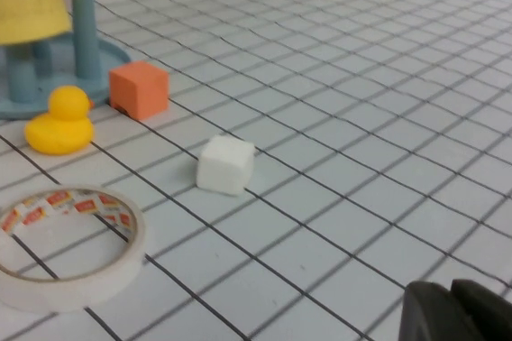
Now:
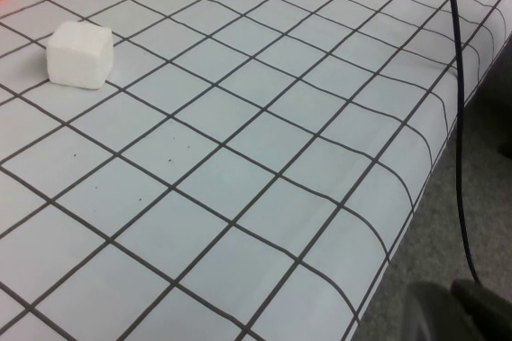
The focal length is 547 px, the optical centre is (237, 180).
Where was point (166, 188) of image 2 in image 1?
[299, 293]
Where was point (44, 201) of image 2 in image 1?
[189, 296]
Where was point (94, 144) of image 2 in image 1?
[233, 246]
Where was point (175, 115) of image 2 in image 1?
[307, 224]
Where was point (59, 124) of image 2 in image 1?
[204, 225]
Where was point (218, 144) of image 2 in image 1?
[349, 255]
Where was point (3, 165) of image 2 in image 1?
[156, 260]
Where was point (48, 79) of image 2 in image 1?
[195, 185]
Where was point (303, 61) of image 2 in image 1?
[431, 180]
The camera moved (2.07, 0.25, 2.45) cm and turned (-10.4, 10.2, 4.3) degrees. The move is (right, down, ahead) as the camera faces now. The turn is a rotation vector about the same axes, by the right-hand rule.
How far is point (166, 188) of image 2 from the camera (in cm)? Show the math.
Same point in image 1: (299, 293)
Lens distortion: small
Corrected for the turn = (299, 293) rotated by (10.4, -10.2, -4.3) degrees = (205, 190)
Shift in x = 205 - 166 = 39 px
Pixels from centre = 205 - 237 = -32 px
Depth = (focal length × move right - pixels from centre × move ahead) / shift = (547 × 2.07 - (-32) × 2.45) / 39 = (1132.29 - (-78.4)) / 39 = 1210.69 / 39 = 31.0 cm
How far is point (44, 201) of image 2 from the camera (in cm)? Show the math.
Same point in image 1: (189, 296)
Lens distortion: small
Corrected for the turn = (189, 296) rotated by (10.4, -10.2, -4.3) degrees = (96, 204)
Shift in x = 96 - 44 = 52 px
Pixels from centre = 96 - 237 = -141 px
Depth = (focal length × move right - pixels from centre × move ahead) / shift = (547 × 2.07 - (-141) × 2.45) / 52 = (1132.29 - (-345.45)) / 52 = 1477.74 / 52 = 28.4 cm
